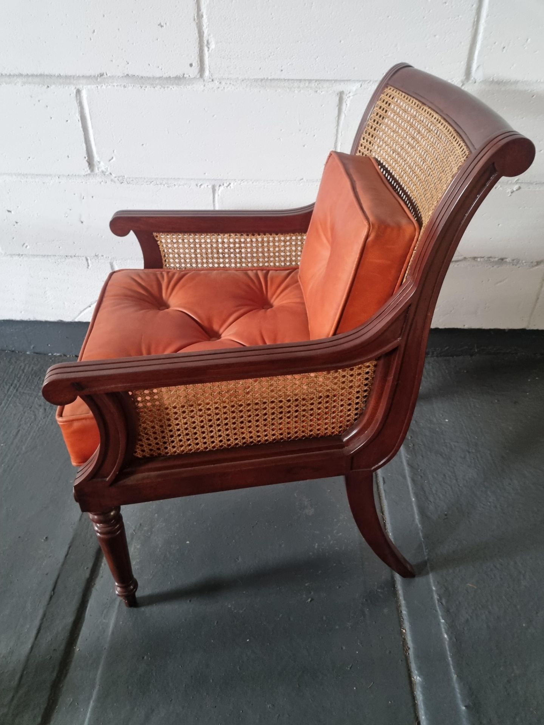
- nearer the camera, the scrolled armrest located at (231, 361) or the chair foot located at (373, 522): scrolled armrest
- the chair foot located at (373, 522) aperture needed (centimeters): 4.6
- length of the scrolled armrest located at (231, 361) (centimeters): 54.5
